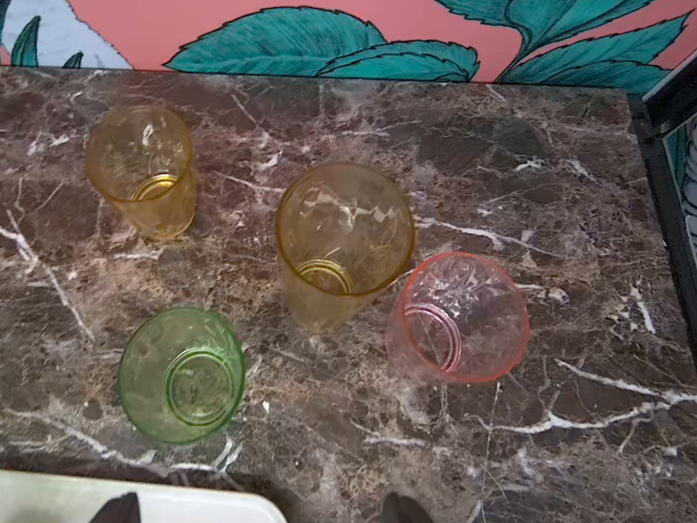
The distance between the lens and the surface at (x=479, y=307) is 37 cm.
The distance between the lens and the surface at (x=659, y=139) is 58 cm.
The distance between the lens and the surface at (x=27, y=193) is 37 cm.
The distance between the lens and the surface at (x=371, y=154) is 45 cm.
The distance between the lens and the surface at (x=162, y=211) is 32 cm.
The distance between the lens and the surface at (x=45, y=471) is 30 cm.
